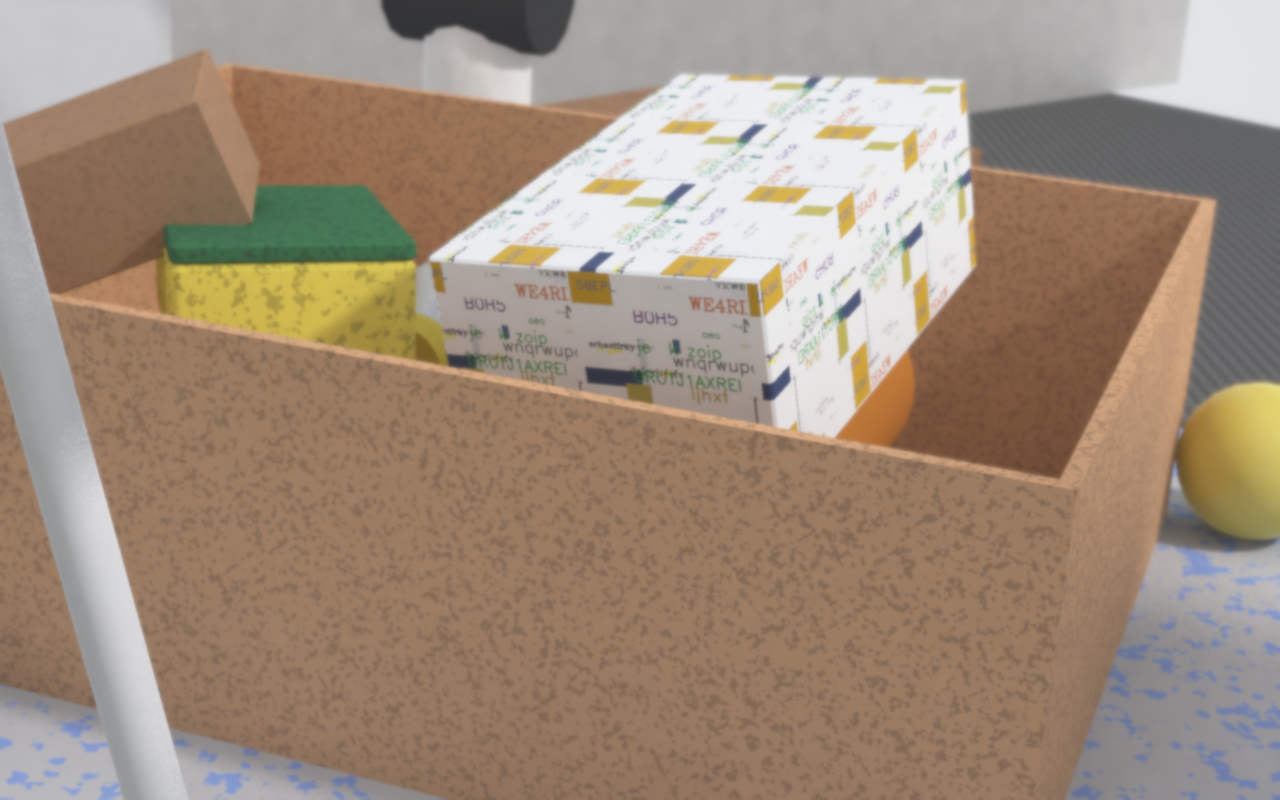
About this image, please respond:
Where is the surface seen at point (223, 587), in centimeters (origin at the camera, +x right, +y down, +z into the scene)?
(-11.2, 5.0, 55.4)

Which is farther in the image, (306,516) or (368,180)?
(368,180)

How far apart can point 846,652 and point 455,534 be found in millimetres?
104

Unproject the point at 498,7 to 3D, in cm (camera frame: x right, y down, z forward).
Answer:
(-6.7, -18.5, 97.0)

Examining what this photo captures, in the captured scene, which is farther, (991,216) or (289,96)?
(289,96)

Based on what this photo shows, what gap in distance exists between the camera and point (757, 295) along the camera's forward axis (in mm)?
513

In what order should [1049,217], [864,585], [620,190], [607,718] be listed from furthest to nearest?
[1049,217] → [620,190] → [607,718] → [864,585]

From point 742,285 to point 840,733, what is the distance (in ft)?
0.37

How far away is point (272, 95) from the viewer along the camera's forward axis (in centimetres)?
84.3

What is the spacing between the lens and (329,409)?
525 mm

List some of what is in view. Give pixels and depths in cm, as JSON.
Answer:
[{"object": "ball", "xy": [1234, 461], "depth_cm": 72.0}]

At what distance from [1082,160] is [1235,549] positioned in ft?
13.91

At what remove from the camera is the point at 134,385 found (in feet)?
1.78

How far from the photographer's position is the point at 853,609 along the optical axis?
489mm

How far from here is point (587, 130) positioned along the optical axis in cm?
79.8

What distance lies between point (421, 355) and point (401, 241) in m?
0.07

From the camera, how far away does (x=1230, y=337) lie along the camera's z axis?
3608mm

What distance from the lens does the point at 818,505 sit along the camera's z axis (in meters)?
0.48
